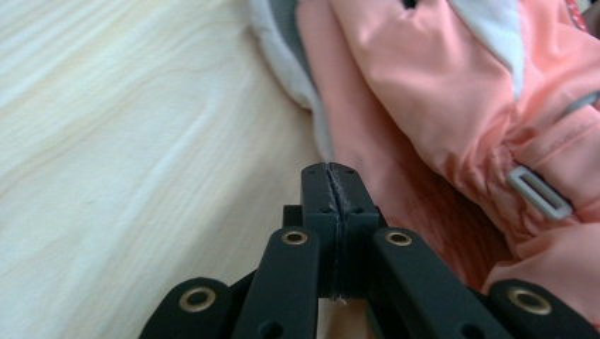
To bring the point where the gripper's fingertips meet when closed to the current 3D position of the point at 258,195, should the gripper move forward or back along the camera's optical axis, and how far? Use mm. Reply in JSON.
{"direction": "forward", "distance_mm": 20}

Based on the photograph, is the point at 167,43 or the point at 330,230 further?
the point at 167,43

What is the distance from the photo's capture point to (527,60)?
0.373ft

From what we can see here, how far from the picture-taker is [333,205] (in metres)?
0.084

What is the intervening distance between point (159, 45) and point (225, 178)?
0.077 metres

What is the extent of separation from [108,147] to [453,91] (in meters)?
0.134

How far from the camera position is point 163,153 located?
129mm

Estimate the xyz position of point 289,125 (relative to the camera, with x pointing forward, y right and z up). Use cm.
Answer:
(15.2, -0.5, 2.2)

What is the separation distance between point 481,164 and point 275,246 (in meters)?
0.082

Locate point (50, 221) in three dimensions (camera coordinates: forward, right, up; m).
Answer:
(0.108, -0.089, -0.018)

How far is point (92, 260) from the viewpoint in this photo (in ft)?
0.352

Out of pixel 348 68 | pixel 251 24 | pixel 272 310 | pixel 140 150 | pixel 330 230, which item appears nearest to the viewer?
pixel 272 310

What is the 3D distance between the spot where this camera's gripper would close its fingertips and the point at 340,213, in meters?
0.032

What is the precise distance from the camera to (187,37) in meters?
0.157

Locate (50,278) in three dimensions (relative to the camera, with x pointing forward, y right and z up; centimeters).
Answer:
(10.2, -8.4, -3.7)

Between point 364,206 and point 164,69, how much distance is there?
0.118m

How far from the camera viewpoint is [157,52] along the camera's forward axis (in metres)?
0.148

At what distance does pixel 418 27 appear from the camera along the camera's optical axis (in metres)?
0.132

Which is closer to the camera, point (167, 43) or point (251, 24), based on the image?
point (167, 43)

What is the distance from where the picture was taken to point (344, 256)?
80 millimetres

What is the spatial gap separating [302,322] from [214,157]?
98 millimetres

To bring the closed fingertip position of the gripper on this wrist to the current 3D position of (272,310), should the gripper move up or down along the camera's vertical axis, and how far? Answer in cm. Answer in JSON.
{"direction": "down", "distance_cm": 1.7}

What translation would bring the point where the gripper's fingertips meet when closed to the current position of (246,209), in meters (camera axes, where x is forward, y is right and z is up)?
(0.017, -0.032, -0.010)

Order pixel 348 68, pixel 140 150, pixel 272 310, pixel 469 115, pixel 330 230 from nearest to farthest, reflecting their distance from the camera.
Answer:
1. pixel 272 310
2. pixel 330 230
3. pixel 469 115
4. pixel 140 150
5. pixel 348 68

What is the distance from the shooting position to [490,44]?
0.105m

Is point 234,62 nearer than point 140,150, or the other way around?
point 140,150

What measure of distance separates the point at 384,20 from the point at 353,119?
44mm
